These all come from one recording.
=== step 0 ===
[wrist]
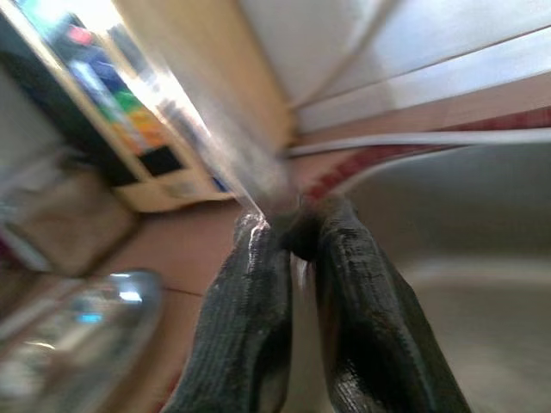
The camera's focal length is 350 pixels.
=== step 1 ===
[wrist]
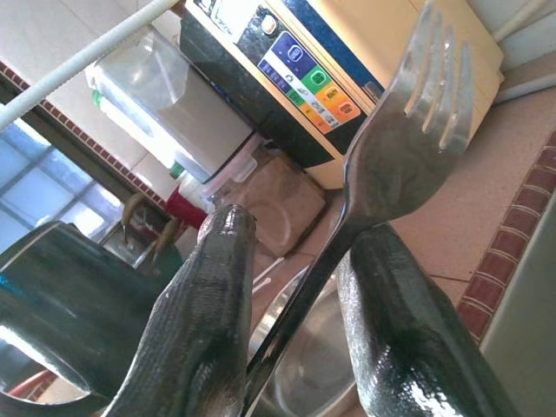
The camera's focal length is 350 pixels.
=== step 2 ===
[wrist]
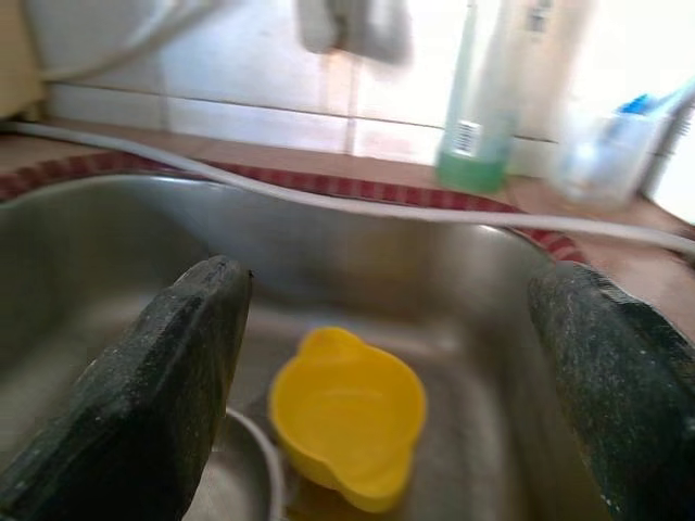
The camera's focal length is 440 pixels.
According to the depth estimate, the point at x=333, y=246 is 38.0 cm from the camera.
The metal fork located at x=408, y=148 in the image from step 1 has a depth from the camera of 9.2 cm.
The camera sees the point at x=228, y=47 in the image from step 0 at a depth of 34.5 cm.
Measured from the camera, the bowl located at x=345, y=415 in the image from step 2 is 32.6 cm away.
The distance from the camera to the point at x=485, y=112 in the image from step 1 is 30.6 cm.
